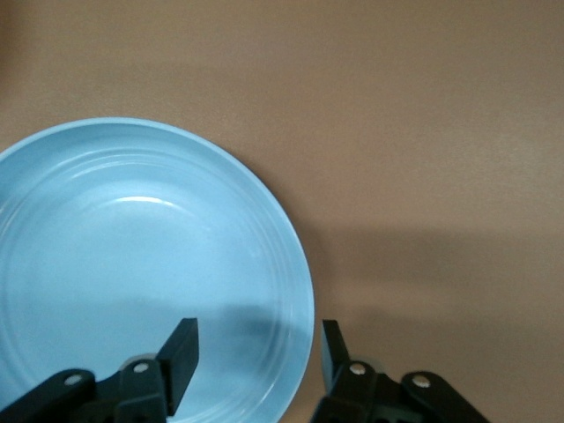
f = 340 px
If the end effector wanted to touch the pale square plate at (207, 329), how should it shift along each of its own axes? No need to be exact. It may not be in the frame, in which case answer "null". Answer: null
